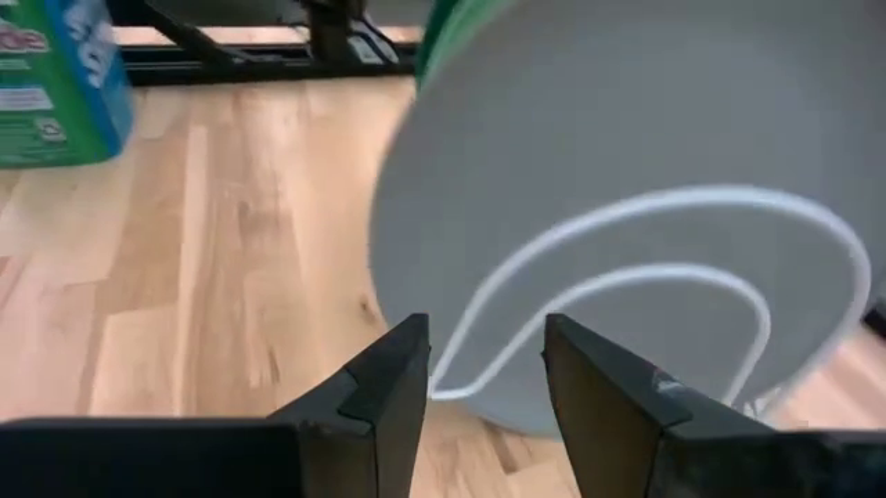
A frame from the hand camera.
### How should the TCP move vertically in its camera image, up or down, to point straight at the blue-green canister at (62, 69)?
up

### How far in front of the tool tip does the blue-green canister at (62, 69) sit along the approach axis, ignoring sideways offset? Use cm. Leave out the unit.
28.0

### State the lateral offset of the grey plate at (623, 181) with respect to the gripper tips. Use cm. Leave out the unit. Use signs: + is right.
+6.3

### I need to center on the blue-green canister at (62, 69). Shift left or right?
left

### How far does the TCP still need to travel forward to reach the level of the grey plate at (623, 181)? Use cm. Leave out the unit.
8.6

### In the gripper frame, what's the up/down move from the current aim to the grey plate at (623, 181)? Use cm. Leave out the unit. Use signs: + is down.
-1.8

